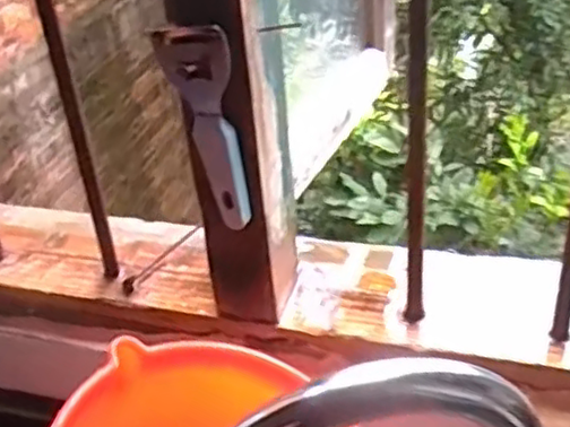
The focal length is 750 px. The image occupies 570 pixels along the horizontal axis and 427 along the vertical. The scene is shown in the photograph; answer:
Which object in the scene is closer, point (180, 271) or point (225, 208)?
point (225, 208)

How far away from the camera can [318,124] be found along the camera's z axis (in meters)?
0.771

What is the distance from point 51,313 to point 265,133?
27.5 centimetres

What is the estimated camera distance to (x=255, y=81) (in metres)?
0.486

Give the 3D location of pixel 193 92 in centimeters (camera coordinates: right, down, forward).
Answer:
(-5.9, -7.9, 48.7)

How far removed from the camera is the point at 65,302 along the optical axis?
25.28 inches

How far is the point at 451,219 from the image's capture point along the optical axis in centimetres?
283.5

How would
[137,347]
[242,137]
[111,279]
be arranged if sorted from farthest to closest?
1. [111,279]
2. [242,137]
3. [137,347]

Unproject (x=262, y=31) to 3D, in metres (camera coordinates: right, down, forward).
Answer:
(-0.014, -0.117, 0.480)

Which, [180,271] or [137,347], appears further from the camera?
[180,271]

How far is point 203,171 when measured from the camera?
1.673ft

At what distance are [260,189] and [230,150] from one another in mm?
46

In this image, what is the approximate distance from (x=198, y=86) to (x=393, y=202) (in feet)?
8.144

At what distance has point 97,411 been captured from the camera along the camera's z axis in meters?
0.454

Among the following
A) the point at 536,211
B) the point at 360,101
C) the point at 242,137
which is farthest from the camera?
the point at 536,211

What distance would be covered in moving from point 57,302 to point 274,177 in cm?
23.7

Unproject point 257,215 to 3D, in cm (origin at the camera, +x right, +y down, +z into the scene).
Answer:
(-2.0, 0.1, 53.2)

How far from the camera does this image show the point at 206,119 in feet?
1.622

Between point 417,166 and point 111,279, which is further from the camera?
point 111,279

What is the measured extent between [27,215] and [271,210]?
0.442m

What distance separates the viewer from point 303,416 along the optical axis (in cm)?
30.0

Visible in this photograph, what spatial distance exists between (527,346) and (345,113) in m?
0.340

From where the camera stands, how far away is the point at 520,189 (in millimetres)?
2640
